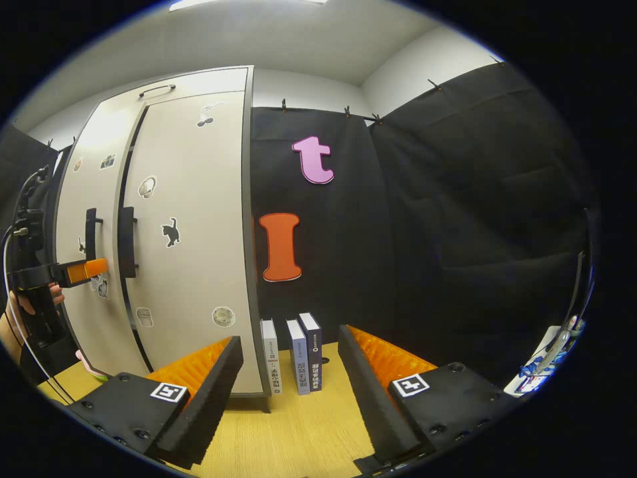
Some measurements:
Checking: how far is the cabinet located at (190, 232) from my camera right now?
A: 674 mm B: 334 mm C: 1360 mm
B
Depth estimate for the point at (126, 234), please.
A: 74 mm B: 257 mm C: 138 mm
B
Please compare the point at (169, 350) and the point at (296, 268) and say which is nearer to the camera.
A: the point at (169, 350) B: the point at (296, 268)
A
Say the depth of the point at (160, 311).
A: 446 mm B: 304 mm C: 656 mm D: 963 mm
B
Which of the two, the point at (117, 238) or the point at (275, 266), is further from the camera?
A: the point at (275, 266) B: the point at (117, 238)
A
